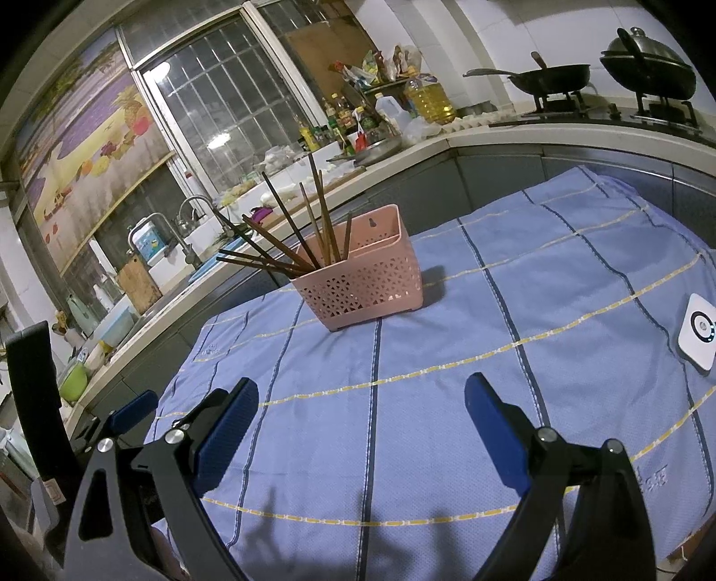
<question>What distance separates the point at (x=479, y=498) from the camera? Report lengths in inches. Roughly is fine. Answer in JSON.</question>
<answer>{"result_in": 6}</answer>
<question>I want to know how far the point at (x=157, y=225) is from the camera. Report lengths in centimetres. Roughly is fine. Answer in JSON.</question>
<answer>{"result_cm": 105}</answer>
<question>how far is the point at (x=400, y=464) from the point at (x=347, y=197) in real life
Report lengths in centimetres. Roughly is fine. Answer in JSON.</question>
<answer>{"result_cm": 73}</answer>
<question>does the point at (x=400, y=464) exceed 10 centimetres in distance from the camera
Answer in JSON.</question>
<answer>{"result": true}</answer>
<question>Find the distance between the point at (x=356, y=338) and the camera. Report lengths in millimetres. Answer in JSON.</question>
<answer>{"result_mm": 373}</answer>
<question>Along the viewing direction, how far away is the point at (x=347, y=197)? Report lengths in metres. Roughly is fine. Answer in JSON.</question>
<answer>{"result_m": 0.78}</answer>
